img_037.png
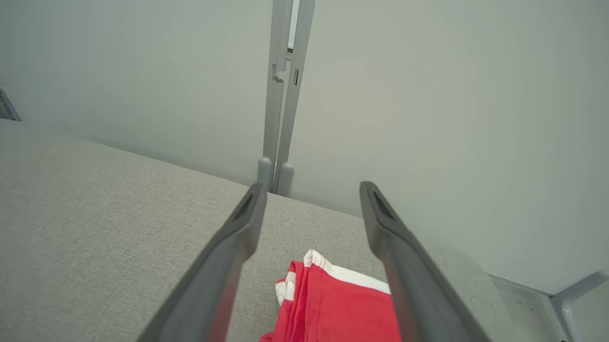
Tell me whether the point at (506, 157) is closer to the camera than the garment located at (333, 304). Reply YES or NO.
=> NO.
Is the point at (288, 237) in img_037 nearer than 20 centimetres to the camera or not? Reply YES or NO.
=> NO.
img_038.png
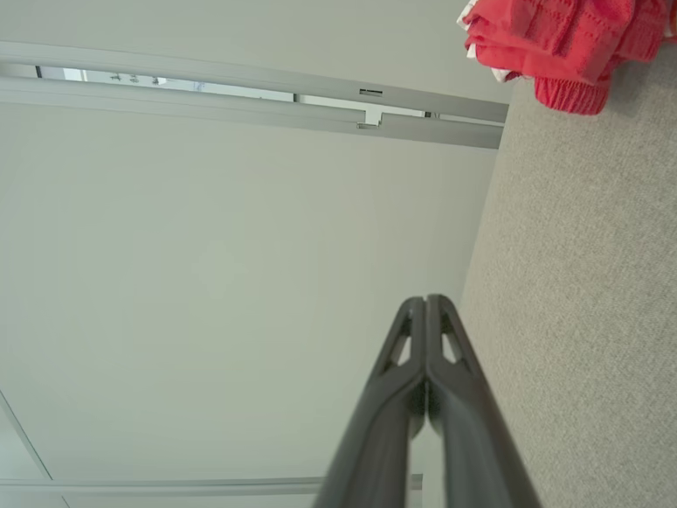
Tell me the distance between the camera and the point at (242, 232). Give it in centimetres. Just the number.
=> 81.9
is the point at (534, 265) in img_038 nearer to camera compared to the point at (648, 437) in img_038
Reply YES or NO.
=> NO.
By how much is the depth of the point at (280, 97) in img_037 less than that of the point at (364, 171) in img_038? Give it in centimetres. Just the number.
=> 17.8
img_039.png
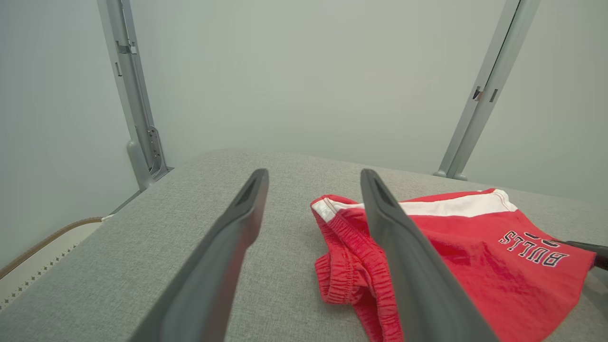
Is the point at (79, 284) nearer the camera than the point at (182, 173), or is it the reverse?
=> point at (79, 284)
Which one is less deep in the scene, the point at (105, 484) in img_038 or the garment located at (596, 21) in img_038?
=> garment located at (596, 21) in img_038
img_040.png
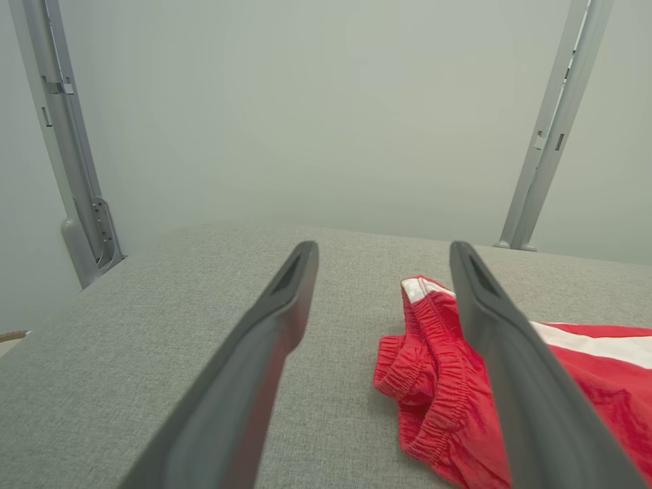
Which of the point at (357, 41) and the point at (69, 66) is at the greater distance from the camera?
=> point at (69, 66)
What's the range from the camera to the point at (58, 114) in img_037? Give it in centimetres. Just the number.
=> 75.1
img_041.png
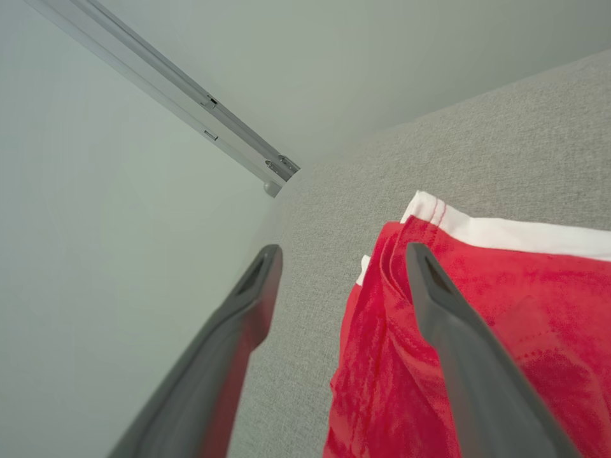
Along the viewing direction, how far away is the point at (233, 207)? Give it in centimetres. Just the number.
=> 92.7
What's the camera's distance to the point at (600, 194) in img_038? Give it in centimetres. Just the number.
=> 20.8
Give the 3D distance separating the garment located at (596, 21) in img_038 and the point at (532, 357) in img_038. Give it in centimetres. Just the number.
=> 19.7
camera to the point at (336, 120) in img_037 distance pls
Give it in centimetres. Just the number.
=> 58.1
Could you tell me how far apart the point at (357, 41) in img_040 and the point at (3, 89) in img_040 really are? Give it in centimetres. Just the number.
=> 60.2
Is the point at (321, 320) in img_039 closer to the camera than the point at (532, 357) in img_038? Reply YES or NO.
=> YES.
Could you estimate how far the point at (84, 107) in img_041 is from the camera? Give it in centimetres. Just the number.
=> 73.5
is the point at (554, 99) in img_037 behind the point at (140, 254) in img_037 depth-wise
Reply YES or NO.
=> YES.
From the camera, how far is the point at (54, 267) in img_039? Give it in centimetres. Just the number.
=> 22.8
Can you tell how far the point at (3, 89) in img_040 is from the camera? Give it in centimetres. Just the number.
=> 56.7
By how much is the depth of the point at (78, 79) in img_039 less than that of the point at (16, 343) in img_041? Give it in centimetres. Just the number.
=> 9.2
